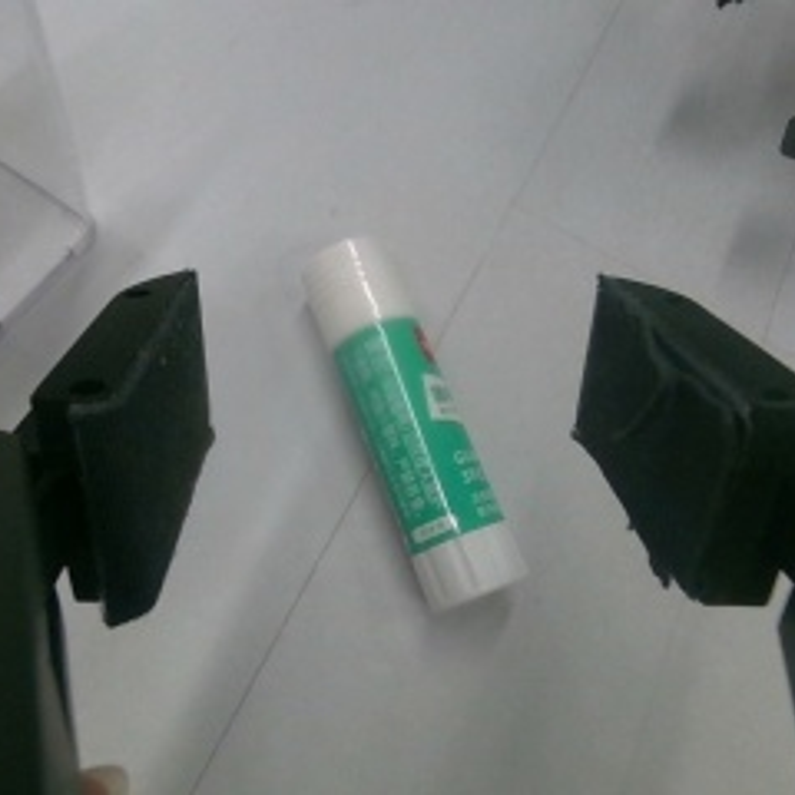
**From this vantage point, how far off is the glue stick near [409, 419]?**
about 17.5 cm

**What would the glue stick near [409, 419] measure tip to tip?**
about 9.6 cm

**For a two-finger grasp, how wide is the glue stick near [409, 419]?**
about 2.5 cm

